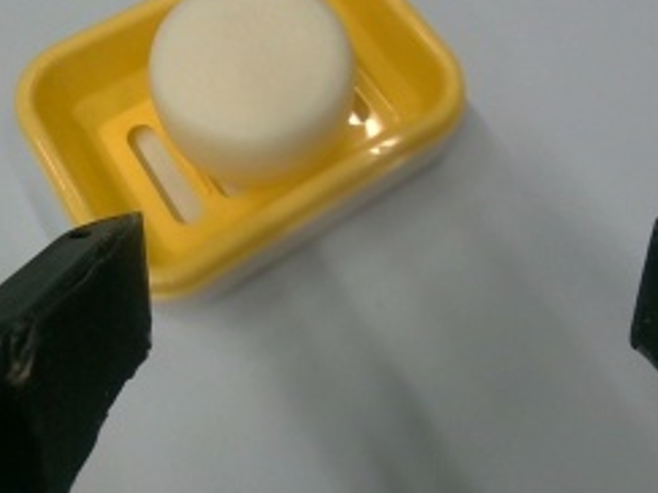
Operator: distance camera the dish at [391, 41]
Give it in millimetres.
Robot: about 205 millimetres
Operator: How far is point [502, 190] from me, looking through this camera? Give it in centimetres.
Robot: about 22 centimetres
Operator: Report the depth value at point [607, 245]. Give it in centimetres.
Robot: about 21 centimetres
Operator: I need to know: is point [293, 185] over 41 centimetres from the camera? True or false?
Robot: false
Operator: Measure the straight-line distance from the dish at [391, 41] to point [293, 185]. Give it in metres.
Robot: about 0.07 metres
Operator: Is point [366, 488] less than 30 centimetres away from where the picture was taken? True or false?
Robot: true
